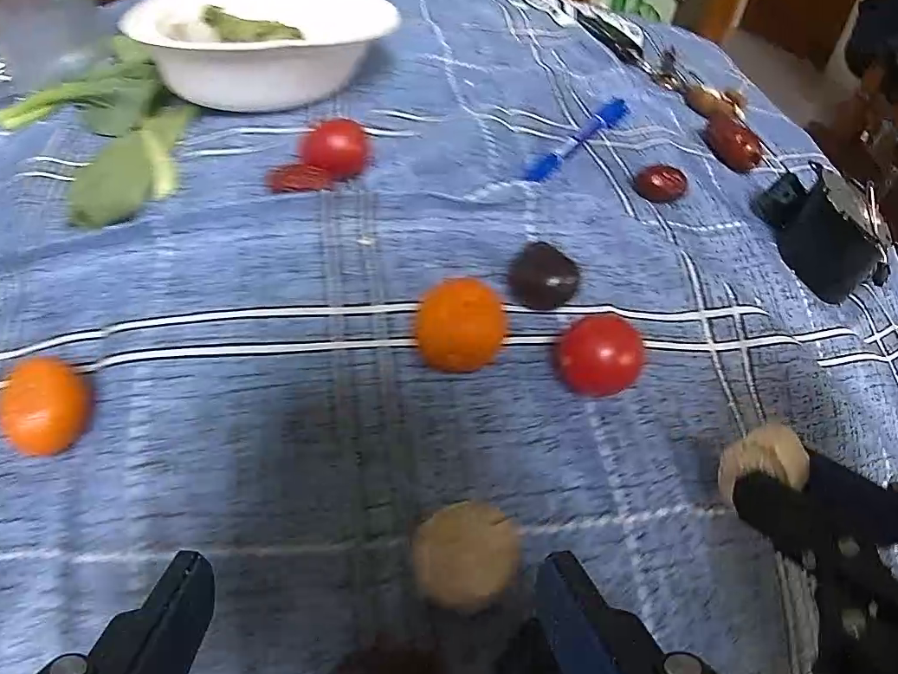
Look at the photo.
A cursor meant for the round tan chunk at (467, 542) was placed on the tomato at (602, 351) by mistake. Which direction, as seen in this photo, corrects it: right or left? Left
Sweeping the gripper from the image's left edge toward its right edge, which object does it meet first, the tomato at (602, 351) or the round tan chunk? The round tan chunk
